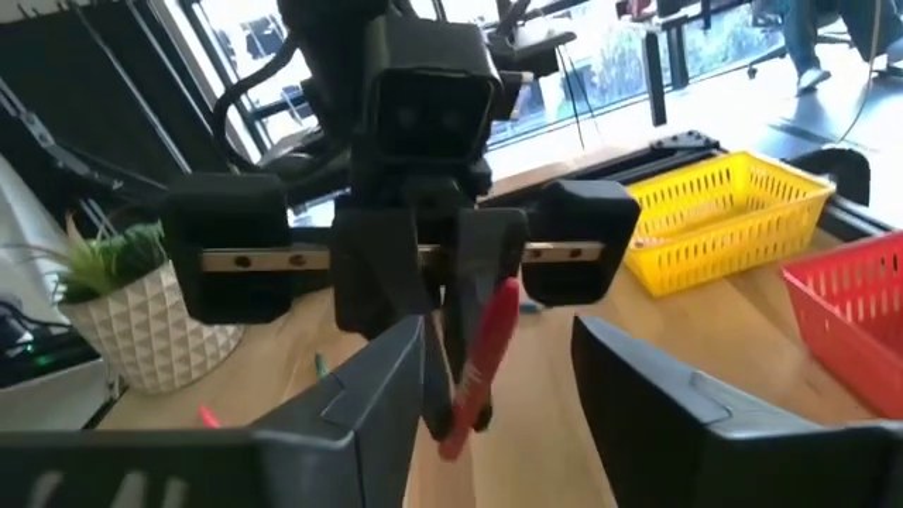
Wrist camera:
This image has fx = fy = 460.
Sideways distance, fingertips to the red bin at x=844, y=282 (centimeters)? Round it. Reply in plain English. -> The TCP must translate sideways to align with the red bin at x=844, y=282, by 23 centimeters to the right.
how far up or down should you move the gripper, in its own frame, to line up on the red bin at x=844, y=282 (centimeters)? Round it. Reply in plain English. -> In the tool frame, the vertical correction needed to align with the red bin at x=844, y=282 is 6 centimeters down.
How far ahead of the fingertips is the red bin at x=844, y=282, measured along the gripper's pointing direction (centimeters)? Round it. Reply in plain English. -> In the gripper's forward direction, the gap from the tips to the red bin at x=844, y=282 measures 16 centimeters.
